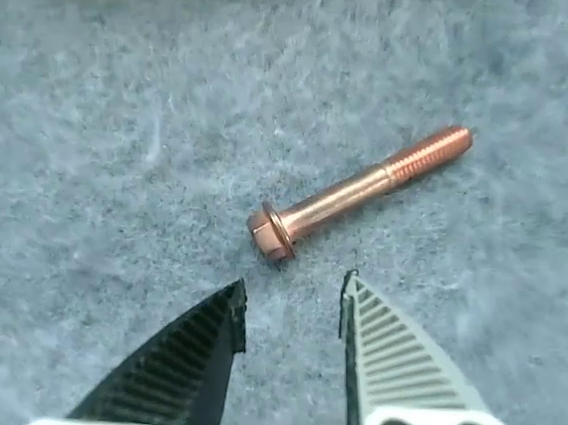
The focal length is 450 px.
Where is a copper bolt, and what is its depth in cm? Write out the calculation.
Position in the image: (352, 192)
Endpoints: (255, 243), (448, 127)
Span in the image = sqrt((448 - 255)^2 + (243 - 127)^2) = 225 px
True span ≈ 7.1 cm
Distance from the camera = focal length * true span / span in the image = 450 * 7.1 / 225 = 14.2 cm
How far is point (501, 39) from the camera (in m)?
0.143
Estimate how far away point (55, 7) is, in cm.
14.3
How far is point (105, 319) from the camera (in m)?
0.149
